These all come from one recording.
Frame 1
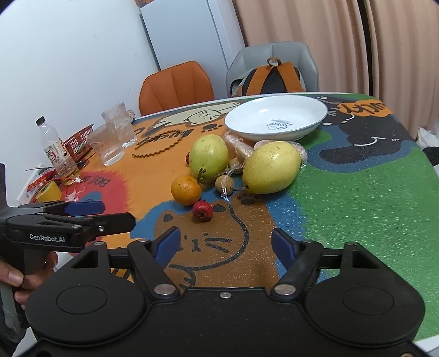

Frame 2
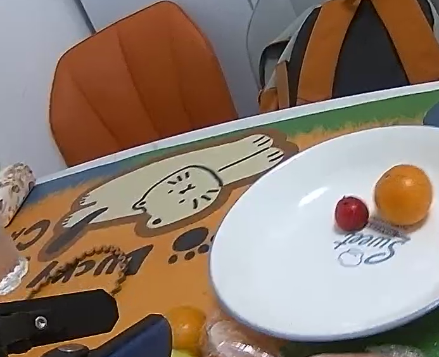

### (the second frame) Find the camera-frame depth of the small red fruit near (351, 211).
Approximately 325 mm.

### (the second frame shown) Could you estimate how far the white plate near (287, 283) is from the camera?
Approximately 314 mm.

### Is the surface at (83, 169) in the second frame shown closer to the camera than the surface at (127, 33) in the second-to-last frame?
Yes.

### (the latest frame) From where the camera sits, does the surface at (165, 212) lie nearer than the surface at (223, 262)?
No.

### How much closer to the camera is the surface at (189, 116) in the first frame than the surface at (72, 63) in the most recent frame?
606 mm.

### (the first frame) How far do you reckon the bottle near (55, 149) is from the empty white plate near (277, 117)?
Approximately 599 mm.

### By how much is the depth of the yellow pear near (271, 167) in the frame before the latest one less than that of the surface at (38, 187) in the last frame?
588 mm.

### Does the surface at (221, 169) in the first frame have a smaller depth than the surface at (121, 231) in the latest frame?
Yes.

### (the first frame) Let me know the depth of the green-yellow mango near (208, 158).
Approximately 280 mm.

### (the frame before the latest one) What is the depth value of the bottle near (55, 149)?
Approximately 430 mm.

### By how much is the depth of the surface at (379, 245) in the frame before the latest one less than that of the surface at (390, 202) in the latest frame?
138 mm.

